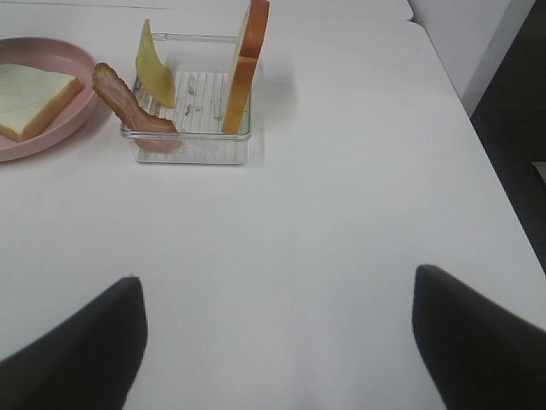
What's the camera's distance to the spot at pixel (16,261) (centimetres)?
Measured from the camera, the spot at pixel (16,261) is 38.0 centimetres away.
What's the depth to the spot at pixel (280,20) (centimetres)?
The distance from the camera to the spot at pixel (280,20) is 66.8 centimetres.
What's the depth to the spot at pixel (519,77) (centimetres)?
In camera coordinates, the spot at pixel (519,77) has a depth of 166.9 centimetres.
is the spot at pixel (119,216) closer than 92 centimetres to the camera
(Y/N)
Y
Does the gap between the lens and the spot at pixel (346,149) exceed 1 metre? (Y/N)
N
